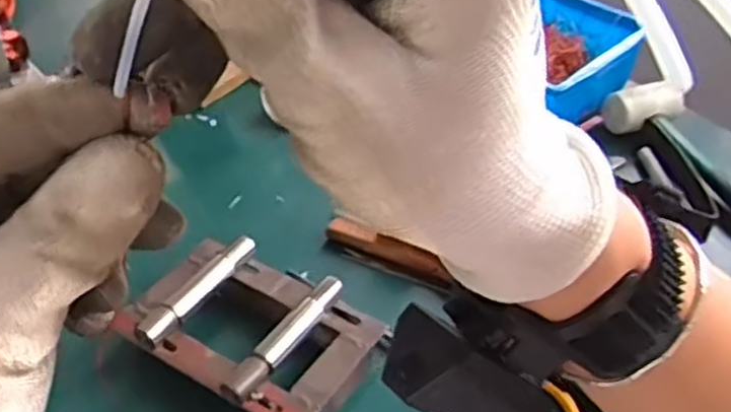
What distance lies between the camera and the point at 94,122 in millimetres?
178

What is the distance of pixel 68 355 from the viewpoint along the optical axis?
63.5cm

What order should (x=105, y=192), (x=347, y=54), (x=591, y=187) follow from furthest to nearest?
(x=591, y=187) > (x=105, y=192) > (x=347, y=54)

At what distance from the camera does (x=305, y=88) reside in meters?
0.158

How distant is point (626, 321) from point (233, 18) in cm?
15.1

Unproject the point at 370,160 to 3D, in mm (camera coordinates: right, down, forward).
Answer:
(1, -9, 167)

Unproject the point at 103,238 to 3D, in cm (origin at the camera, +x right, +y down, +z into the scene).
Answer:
(-6.2, 0.8, 18.1)

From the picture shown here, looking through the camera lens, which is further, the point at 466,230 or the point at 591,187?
the point at 591,187

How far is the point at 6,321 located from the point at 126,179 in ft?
0.137

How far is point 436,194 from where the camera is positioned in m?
0.176

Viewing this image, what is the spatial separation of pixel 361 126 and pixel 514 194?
46 millimetres

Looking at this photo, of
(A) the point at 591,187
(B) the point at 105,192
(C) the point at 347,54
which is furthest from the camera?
(A) the point at 591,187

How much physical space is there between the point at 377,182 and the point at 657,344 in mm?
123

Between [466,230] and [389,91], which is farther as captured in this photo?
[466,230]

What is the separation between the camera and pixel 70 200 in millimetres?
176

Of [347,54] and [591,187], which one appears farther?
[591,187]

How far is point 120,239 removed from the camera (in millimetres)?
184

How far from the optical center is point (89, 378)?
62.1 cm

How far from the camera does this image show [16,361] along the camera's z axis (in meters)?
0.164

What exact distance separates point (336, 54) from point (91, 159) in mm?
65

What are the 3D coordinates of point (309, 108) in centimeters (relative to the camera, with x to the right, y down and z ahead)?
(-1.2, -2.0, 16.1)

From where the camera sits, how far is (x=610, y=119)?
0.920m

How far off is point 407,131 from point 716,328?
0.164 metres
